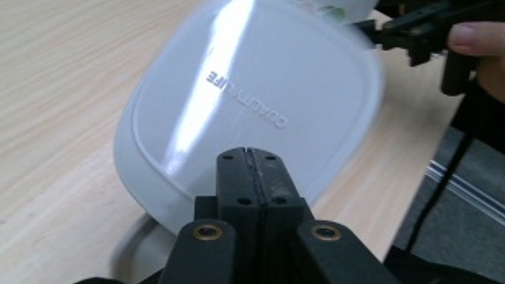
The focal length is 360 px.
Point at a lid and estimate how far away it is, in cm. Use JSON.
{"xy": [263, 77], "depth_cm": 15.5}
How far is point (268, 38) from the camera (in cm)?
15.9
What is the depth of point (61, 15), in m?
0.345
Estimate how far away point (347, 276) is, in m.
0.063
